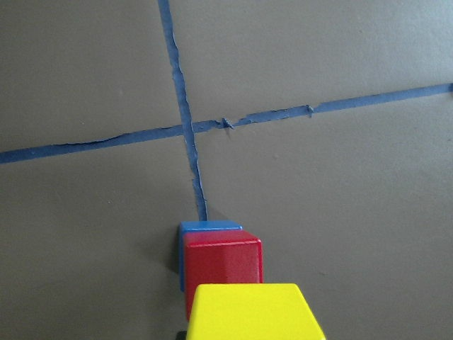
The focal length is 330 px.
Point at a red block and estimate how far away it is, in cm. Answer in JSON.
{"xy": [225, 256], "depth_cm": 21.1}
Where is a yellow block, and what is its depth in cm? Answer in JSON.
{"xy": [243, 311], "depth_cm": 13.3}
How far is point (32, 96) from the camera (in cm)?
27.8
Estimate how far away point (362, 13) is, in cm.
31.3
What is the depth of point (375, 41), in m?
0.31
